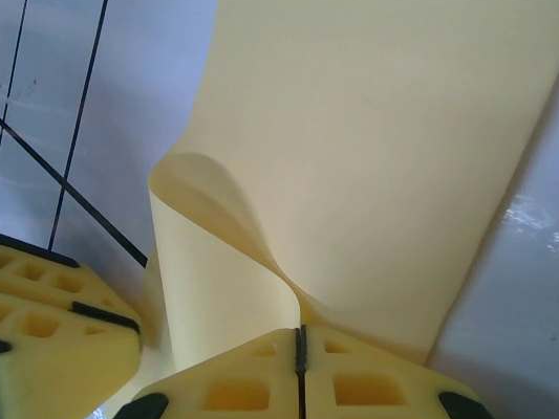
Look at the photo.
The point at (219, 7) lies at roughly 12 centimeters from the camera.
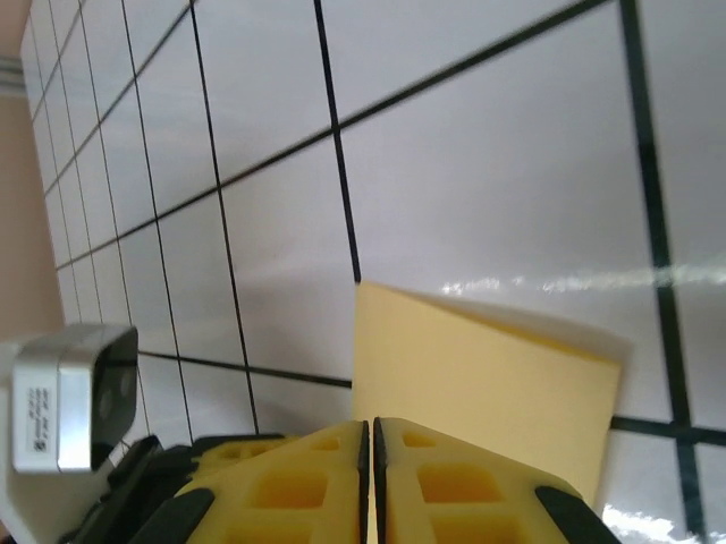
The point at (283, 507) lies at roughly 6 centimeters from the camera.
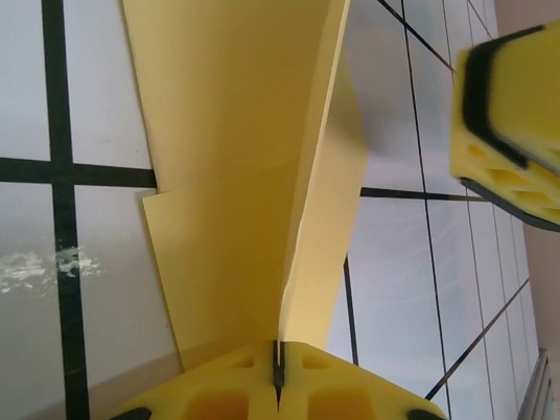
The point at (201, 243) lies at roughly 9 centimeters from the camera.
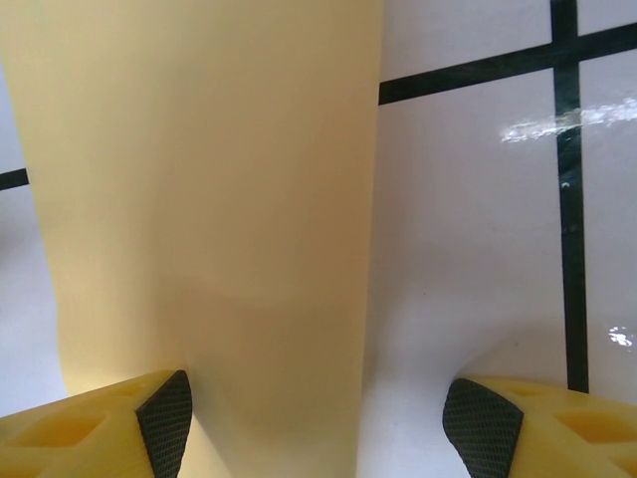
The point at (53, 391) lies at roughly 12 centimeters from the camera.
